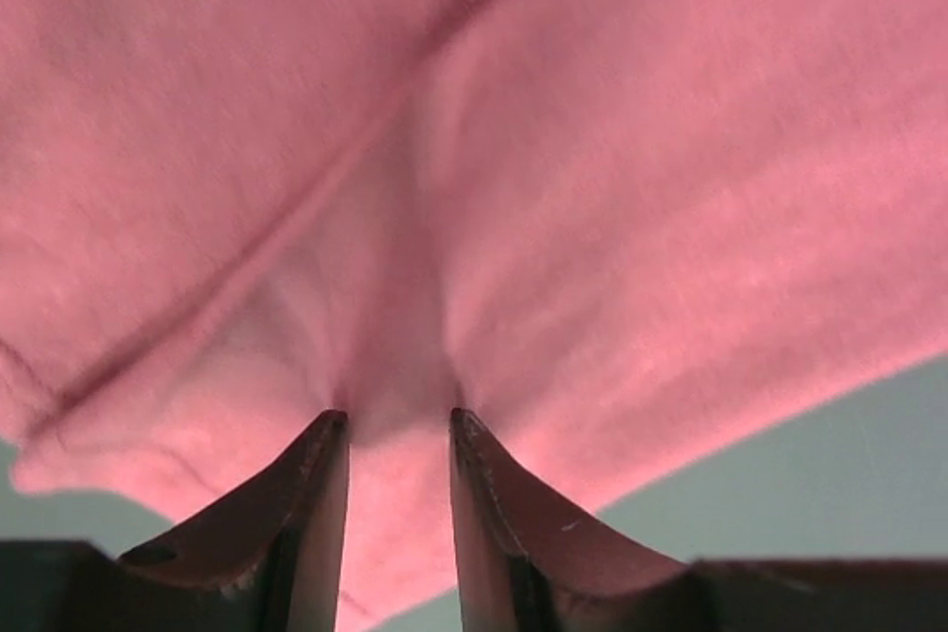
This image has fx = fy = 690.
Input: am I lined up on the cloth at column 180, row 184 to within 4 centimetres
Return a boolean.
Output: false
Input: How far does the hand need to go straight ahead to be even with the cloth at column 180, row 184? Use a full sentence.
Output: In the gripper's forward direction, the gap from the tips to the cloth at column 180, row 184 measures 0.6 inches.
